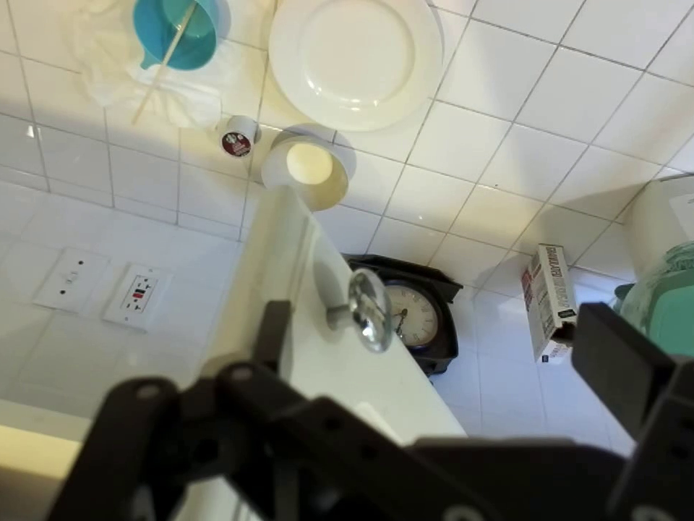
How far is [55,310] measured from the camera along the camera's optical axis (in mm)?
764

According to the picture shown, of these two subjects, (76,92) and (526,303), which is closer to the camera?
(76,92)

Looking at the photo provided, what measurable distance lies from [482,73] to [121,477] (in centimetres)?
67.3

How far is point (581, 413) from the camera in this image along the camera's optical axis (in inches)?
35.09

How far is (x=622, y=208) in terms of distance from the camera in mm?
798

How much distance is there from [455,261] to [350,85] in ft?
1.232

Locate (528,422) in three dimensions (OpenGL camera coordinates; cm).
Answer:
(28.8, -25.9, -85.3)

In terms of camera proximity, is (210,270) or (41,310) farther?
(210,270)

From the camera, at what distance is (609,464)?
0.303 ft

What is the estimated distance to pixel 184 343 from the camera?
78.3 centimetres

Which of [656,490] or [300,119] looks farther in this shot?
[300,119]

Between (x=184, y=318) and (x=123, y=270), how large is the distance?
13.1 centimetres

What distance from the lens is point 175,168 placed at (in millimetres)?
833

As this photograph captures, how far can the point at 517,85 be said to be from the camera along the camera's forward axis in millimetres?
673

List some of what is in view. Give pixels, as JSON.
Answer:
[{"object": "round chrome knob", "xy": [370, 312]}]

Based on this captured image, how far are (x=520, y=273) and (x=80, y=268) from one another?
2.374 ft

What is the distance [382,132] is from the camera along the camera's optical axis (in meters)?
0.743

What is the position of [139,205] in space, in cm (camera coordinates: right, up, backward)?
(-35.5, 9.4, -90.2)
